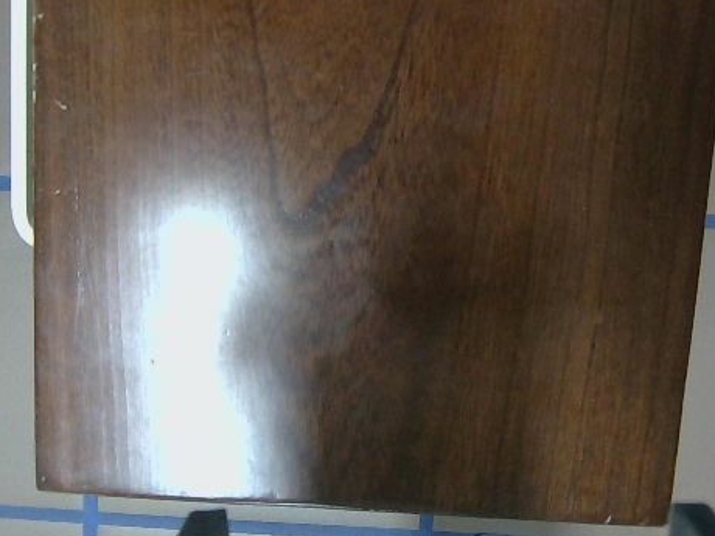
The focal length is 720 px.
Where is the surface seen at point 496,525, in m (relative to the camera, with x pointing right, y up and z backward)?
(0.100, -0.185, -0.514)

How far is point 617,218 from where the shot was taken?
27.3cm

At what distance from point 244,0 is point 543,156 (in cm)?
12.5

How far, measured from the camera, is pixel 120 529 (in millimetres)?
525

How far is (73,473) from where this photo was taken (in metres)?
0.294

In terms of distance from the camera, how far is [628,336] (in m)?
0.280

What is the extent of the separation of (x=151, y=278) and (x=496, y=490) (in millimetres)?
161

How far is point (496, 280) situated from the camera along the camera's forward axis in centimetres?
27.8

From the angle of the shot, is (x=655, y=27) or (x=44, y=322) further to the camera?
(x=44, y=322)

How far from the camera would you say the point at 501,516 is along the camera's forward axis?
292 mm

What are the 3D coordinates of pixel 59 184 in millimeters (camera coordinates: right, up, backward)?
(-113, 32, -278)

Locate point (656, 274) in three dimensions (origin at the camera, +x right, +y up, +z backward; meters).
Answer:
(0.116, -0.002, -0.276)

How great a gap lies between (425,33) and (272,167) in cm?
7.6

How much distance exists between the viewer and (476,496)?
0.953ft

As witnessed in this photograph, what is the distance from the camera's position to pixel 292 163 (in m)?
0.275

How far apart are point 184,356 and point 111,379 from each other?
30 millimetres

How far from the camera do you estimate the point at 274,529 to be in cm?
52.0

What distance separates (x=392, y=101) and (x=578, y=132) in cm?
7.2

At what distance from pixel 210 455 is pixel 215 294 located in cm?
6.6
